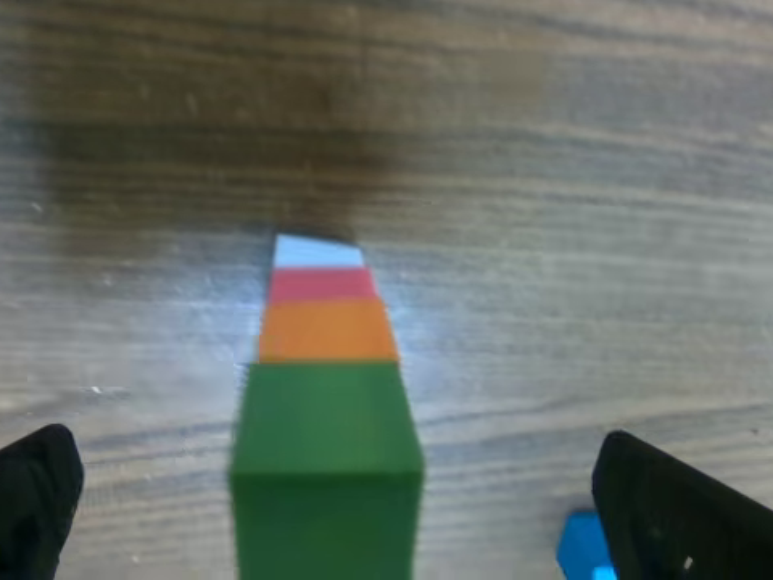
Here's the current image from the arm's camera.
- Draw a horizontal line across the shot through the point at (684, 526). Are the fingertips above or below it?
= Above
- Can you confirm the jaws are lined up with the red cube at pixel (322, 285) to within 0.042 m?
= Yes
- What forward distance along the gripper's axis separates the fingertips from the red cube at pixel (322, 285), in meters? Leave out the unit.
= 0.035
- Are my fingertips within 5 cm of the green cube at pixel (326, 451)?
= Yes
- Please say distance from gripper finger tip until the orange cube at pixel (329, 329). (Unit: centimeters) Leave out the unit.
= 2.4
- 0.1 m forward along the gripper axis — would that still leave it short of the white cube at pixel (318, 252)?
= No
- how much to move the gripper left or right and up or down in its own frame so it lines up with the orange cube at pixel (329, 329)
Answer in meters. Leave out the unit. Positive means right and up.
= -0.001, 0.020
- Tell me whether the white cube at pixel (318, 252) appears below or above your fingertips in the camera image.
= Above
